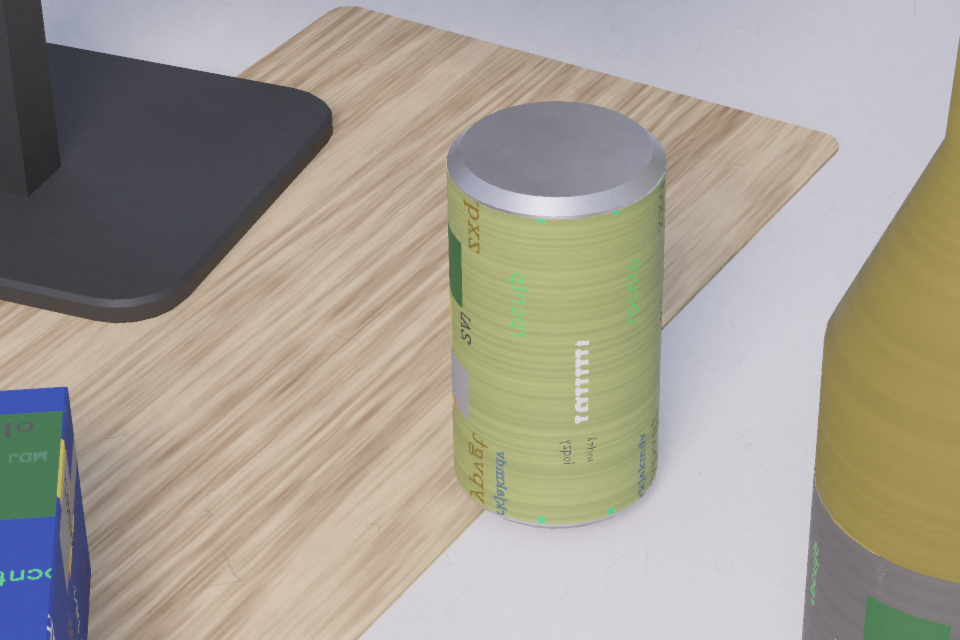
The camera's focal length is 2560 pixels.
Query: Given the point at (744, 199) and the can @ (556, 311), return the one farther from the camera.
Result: point at (744, 199)
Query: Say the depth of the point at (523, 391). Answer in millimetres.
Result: 778
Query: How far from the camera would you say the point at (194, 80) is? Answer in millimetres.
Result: 1042
